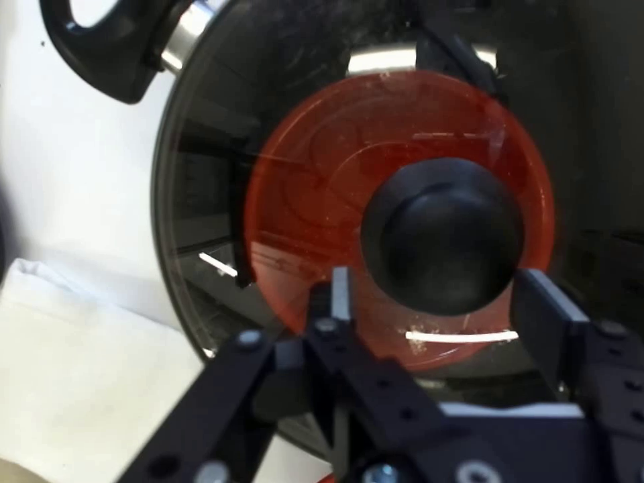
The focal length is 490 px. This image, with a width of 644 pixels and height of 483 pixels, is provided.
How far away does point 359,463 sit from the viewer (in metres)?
0.089

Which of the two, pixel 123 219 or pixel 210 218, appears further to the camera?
pixel 123 219

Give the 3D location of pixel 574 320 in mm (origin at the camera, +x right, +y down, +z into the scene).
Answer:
(68, 21, 129)

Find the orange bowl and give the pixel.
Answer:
(308, 201)

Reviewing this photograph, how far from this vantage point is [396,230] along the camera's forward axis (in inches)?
6.29

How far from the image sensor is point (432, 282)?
0.533ft

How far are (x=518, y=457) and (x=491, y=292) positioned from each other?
0.280ft

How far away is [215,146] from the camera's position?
0.226 metres

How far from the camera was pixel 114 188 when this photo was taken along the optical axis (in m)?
0.332

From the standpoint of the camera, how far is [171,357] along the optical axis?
1.064 feet

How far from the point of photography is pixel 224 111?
0.726ft

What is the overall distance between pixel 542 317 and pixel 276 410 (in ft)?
0.276

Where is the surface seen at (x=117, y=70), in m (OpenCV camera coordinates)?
(-0.086, -0.072, 0.212)

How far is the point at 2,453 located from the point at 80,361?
0.102m

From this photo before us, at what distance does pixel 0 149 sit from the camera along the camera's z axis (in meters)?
0.339

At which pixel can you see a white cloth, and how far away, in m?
(80,375), 0.336 m

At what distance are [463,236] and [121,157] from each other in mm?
250

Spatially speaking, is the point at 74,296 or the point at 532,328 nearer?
the point at 532,328

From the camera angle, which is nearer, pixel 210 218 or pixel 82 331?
pixel 210 218
